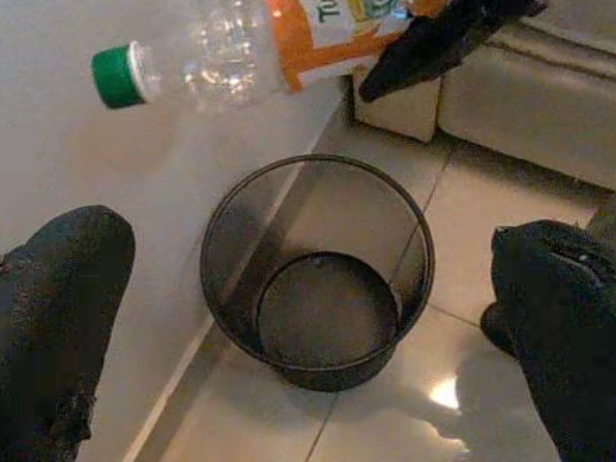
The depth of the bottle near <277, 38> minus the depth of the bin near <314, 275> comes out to -58.5 cm.
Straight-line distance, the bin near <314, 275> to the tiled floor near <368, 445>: 23.6 cm.
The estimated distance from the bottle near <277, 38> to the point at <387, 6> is 5.0 cm.
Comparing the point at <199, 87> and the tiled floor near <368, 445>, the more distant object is the tiled floor near <368, 445>.
